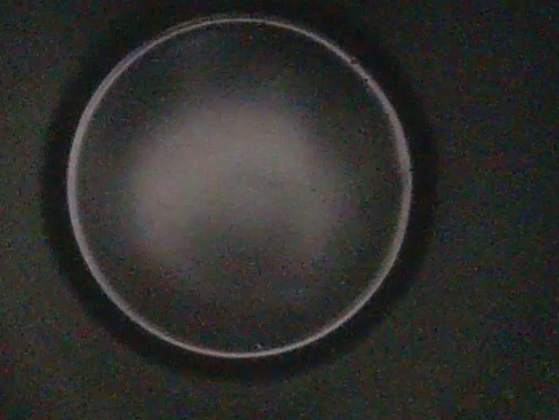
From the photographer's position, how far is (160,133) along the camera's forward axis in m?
0.211

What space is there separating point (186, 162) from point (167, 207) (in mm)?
17

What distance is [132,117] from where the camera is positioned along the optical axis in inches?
8.28

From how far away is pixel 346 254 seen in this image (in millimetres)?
215

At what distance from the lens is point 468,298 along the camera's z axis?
18.5 cm

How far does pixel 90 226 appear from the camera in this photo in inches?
8.06

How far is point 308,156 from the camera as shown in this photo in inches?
8.52

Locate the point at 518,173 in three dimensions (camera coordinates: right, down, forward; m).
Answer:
(0.068, -0.010, 0.190)

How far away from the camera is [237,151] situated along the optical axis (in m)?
0.214

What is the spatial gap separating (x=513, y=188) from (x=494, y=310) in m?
0.037

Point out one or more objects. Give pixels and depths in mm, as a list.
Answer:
- cup (239, 189): 214 mm

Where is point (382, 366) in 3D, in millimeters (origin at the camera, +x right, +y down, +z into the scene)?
(29, 45, 184)

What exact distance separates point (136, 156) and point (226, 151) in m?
0.030

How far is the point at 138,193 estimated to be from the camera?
209 millimetres
